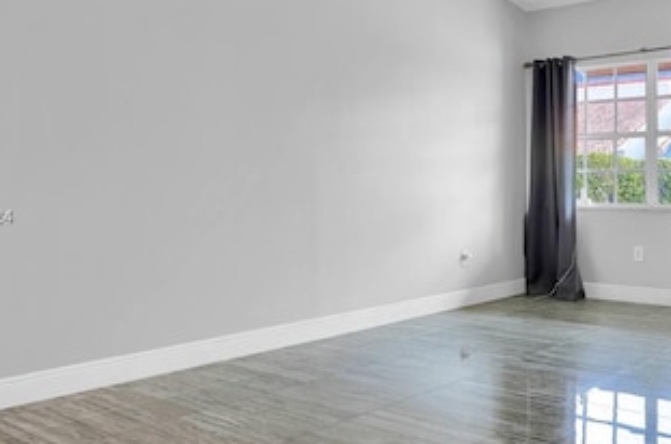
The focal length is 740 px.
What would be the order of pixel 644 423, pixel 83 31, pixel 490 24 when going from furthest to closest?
pixel 490 24
pixel 83 31
pixel 644 423

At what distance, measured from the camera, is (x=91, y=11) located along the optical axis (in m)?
3.66

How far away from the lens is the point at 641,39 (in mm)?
5887

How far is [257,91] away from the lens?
4.37m

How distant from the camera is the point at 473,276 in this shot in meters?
6.13

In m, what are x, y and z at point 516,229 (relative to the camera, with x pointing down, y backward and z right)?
(0.07, -6.61, 1.67)

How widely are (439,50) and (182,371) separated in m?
3.17

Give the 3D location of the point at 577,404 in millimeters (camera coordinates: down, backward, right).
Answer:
(794, -3102, 1054)

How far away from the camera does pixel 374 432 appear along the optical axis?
2846 millimetres

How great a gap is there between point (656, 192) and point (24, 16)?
4795 millimetres

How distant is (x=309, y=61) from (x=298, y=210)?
0.94 meters

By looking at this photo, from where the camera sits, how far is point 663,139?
19.3ft

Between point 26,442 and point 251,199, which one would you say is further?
point 251,199

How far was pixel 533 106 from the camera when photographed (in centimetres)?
648

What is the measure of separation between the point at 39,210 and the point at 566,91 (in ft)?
14.7

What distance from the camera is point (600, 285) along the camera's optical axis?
6.25 meters

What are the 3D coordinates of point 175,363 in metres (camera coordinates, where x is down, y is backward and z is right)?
(0.74, -3.98, -0.82)

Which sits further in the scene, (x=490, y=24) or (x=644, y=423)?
(x=490, y=24)

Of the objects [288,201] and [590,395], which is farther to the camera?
[288,201]

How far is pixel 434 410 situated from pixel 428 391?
318 millimetres

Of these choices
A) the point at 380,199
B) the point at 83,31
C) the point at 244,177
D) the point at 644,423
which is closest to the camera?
the point at 644,423

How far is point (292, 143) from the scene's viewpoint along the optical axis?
180 inches

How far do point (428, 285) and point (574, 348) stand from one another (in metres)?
1.59
